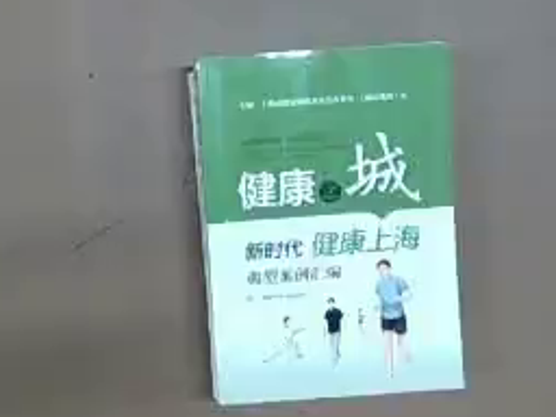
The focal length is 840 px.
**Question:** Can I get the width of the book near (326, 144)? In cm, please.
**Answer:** My estimate is 17.2 cm.

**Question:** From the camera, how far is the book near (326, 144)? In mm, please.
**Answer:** Looks like 571 mm.

